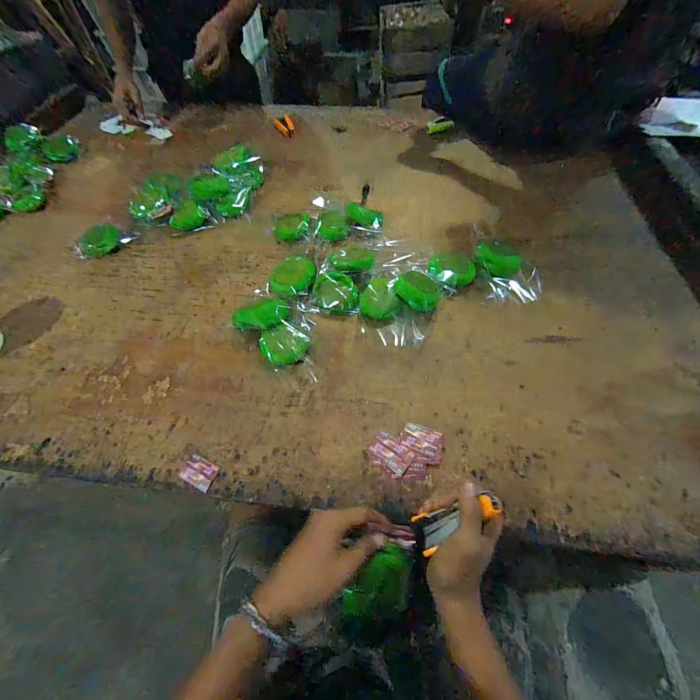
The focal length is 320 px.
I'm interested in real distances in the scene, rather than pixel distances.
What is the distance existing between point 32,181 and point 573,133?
53.67 inches

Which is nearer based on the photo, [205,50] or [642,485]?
[642,485]

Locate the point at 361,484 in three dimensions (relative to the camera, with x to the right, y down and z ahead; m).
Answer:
(0.015, 0.177, 0.415)

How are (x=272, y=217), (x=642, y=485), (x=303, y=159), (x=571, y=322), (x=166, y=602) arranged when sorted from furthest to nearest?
(x=303, y=159) → (x=272, y=217) → (x=571, y=322) → (x=642, y=485) → (x=166, y=602)

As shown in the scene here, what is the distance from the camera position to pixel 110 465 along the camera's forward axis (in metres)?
0.449

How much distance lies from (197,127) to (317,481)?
1153 mm

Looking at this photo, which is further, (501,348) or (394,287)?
(394,287)

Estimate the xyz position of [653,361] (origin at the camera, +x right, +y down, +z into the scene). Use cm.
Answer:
(47.6, 1.8, 49.5)

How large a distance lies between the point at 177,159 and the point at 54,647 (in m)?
1.142

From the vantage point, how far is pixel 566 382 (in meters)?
0.474

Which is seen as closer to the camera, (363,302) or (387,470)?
(387,470)

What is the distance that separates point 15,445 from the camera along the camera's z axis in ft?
1.534

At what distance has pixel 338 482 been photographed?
419 millimetres

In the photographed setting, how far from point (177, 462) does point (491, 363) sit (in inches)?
19.38

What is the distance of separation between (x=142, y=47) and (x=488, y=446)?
149.8 cm

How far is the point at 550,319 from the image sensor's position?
1.774ft

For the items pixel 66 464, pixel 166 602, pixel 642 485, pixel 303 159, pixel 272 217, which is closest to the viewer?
pixel 166 602

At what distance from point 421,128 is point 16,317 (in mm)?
1066

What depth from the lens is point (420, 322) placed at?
1.771 ft

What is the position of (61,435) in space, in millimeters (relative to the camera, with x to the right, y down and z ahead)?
(-433, 129, 474)

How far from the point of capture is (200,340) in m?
0.559

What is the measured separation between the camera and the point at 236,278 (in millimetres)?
632

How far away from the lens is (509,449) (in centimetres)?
43.1
